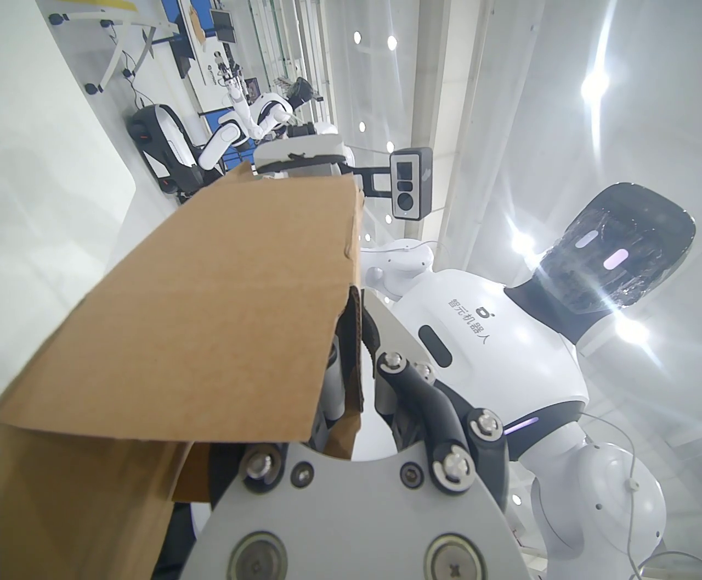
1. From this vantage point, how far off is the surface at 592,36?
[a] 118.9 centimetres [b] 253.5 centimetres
b
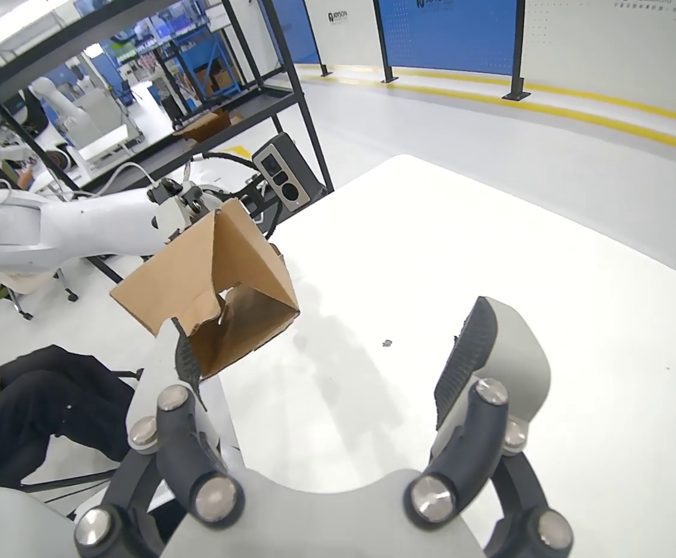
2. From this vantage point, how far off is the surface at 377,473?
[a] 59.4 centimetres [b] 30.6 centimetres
b
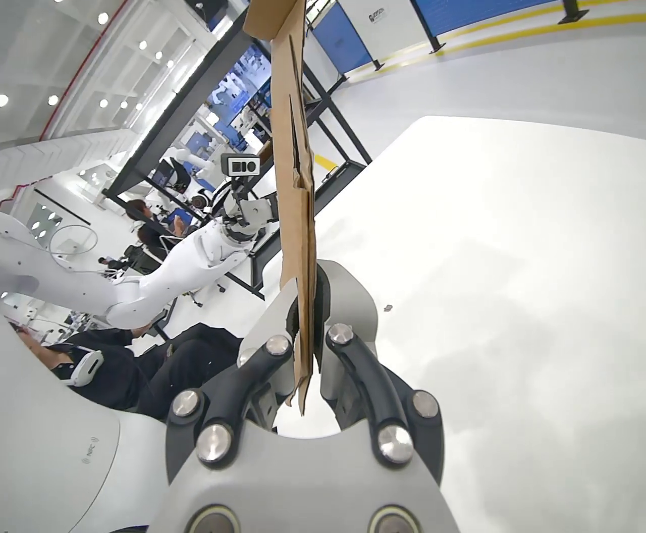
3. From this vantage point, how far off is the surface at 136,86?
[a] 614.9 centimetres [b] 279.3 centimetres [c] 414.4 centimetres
c
